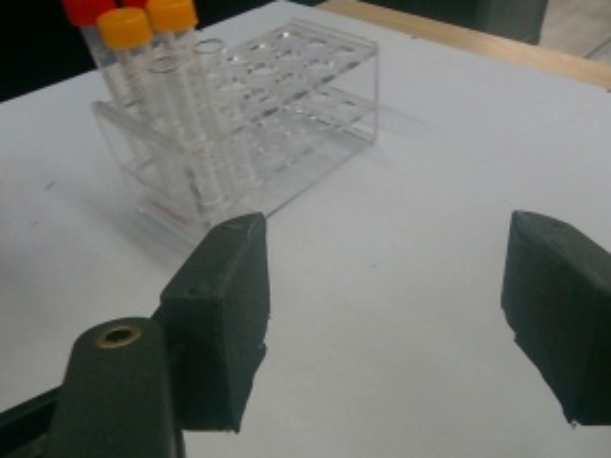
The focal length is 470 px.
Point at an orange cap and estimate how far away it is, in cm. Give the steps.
Location: (124, 24)
Edges: (103, 35), (148, 20)
Apparent size = sqrt((148 - 103)^2 + (35 - 20)^2) = 47 px
Real size: about 2.0 cm
Distance from the camera = focal length * real size / apparent size = 470 * 2.0 / 47 = 20.0 cm
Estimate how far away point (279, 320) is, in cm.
23.5
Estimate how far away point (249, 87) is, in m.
0.268
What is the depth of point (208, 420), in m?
0.078
